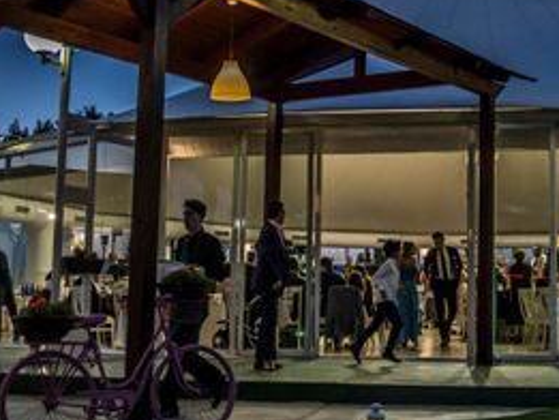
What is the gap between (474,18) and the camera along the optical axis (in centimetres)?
1416

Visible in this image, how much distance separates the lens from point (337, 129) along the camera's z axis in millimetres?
13280

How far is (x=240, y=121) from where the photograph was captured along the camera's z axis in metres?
13.5

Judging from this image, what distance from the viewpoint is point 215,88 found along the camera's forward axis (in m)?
10.2

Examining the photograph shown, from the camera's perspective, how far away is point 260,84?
12172 mm

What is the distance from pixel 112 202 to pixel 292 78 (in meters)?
4.92

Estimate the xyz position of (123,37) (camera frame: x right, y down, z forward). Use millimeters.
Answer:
(-1378, -1540, 9771)

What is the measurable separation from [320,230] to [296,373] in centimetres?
319

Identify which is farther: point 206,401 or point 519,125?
point 519,125

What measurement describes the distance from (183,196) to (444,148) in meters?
3.78

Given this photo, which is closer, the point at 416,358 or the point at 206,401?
the point at 206,401

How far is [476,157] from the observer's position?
12.7 m

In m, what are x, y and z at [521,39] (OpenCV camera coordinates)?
(3.15, -2.22, 13.72)

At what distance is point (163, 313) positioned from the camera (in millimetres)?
7002

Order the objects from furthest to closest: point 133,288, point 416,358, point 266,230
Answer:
1. point 416,358
2. point 266,230
3. point 133,288

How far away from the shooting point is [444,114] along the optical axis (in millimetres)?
12542

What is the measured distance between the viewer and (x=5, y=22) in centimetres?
854

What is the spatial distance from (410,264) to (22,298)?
7024 mm

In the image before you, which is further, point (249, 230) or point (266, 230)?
point (249, 230)

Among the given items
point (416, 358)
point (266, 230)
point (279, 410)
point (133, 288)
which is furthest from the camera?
point (416, 358)

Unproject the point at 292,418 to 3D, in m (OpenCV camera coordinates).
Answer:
(0.10, 1.56, 8.16)

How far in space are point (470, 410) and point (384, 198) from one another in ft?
24.5

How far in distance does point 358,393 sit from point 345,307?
3712 mm
